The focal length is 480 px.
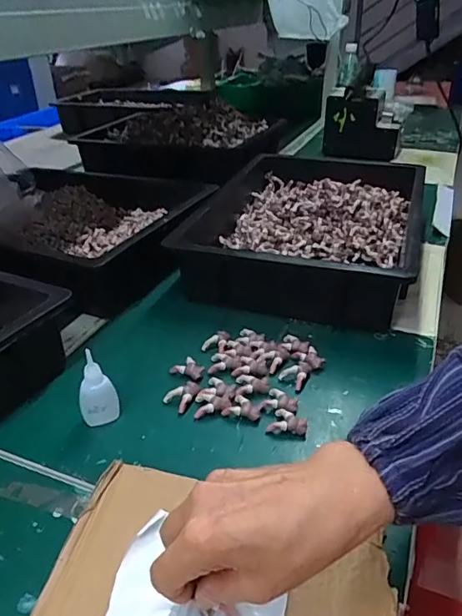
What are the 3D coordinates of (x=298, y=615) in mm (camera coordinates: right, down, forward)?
(44, 202, 319)

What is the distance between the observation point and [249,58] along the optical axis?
1.752m

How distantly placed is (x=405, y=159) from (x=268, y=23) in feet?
1.643

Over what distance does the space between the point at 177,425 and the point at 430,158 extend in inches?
42.68

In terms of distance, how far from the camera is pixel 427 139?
1.358 meters

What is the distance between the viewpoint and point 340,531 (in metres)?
0.265

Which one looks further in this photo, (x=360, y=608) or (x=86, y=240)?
(x=86, y=240)

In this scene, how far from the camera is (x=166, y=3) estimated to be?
696 mm

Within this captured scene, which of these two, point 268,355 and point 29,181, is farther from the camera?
point 29,181

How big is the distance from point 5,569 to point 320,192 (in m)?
0.691

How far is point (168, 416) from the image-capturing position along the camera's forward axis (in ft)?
1.594

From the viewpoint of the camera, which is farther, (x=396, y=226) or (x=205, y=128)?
(x=205, y=128)

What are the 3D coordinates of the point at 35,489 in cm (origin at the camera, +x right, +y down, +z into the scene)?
(-16.8, 15.6, 41.7)

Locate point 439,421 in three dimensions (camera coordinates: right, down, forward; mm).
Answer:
(119, 64, 275)

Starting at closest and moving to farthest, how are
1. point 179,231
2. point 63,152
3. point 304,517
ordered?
point 304,517 < point 179,231 < point 63,152

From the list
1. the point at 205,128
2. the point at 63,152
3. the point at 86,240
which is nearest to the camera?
the point at 86,240

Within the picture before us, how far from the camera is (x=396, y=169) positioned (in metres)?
0.871

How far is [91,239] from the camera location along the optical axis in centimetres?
75.7

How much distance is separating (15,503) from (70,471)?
49 millimetres

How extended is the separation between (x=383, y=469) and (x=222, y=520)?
0.314 feet

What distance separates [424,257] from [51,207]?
2.039ft

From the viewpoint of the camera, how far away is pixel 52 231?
2.454ft

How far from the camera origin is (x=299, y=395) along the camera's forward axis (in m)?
0.510
